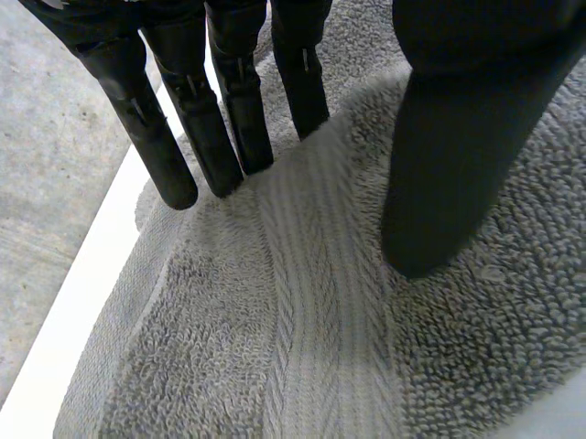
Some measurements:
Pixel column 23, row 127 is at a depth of 48.0 cm.
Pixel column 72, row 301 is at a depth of 43.0 cm.
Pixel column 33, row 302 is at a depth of 45.3 cm.
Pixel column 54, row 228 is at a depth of 48.6 cm.
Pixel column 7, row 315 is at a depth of 43.2 cm.
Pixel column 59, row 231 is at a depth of 49.0 cm.
